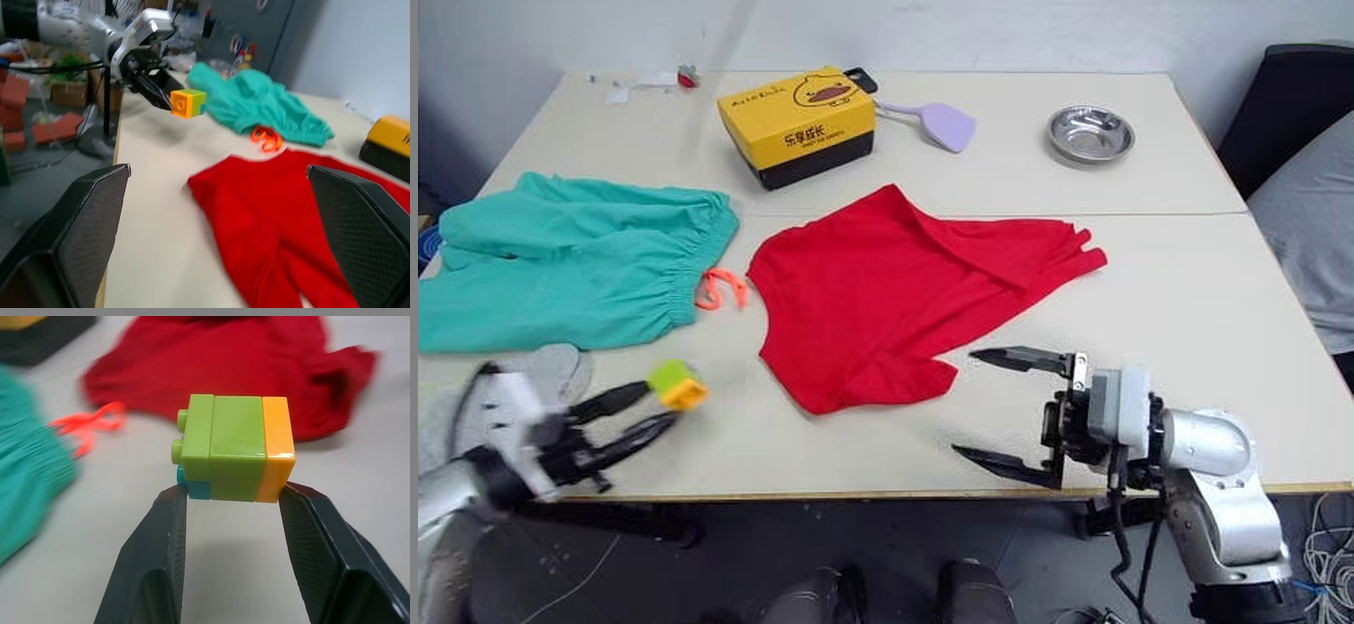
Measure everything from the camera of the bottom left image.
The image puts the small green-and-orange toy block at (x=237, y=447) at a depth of 85 mm.
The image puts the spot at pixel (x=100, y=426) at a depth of 230 mm.
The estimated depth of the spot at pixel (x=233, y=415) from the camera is 94 mm.
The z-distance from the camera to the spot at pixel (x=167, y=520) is 69 mm.
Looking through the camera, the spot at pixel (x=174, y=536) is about 68 mm away.
